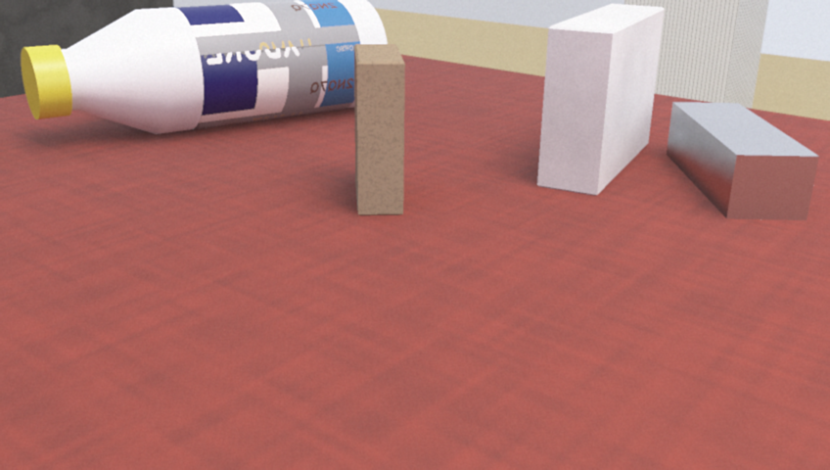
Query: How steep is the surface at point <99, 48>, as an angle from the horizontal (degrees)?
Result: Approximately 43 degrees
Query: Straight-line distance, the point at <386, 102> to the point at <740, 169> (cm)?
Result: Approximately 12.4cm
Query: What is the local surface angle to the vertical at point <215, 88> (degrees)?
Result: Approximately 10 degrees
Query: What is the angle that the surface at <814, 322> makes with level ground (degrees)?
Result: Approximately 0 degrees
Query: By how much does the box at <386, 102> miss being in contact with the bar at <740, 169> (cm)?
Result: Approximately 11.3cm
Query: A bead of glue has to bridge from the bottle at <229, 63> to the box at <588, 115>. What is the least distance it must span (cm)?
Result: Approximately 10.5cm
